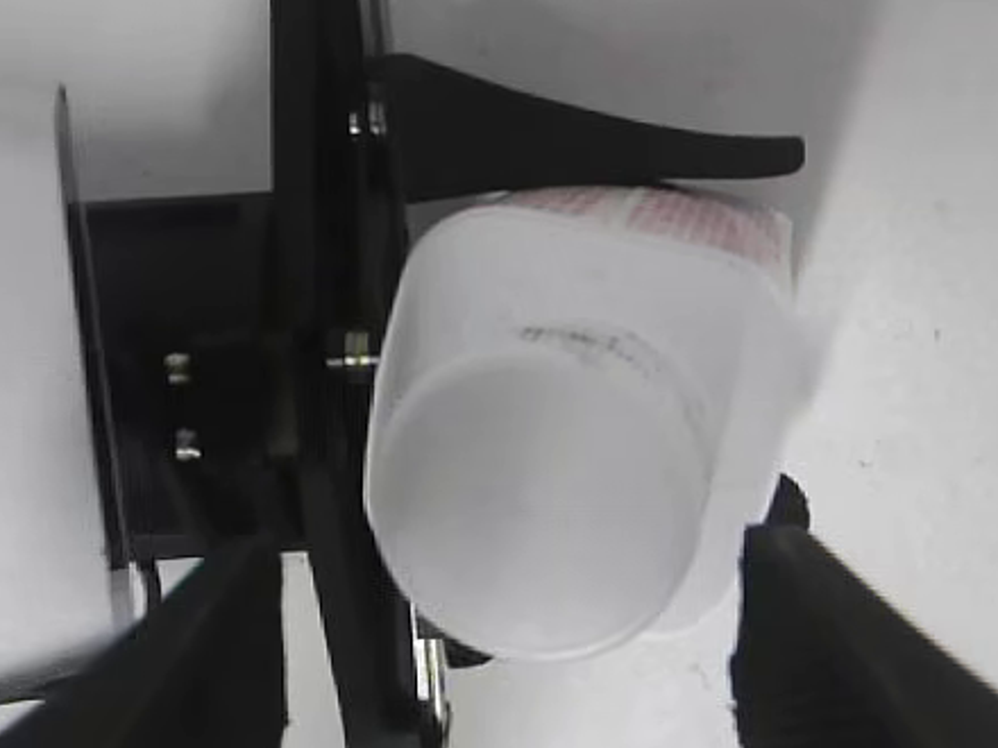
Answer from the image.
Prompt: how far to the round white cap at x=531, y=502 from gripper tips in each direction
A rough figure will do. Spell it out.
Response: Zero centimetres right, then one centimetre up, then one centimetre forward.

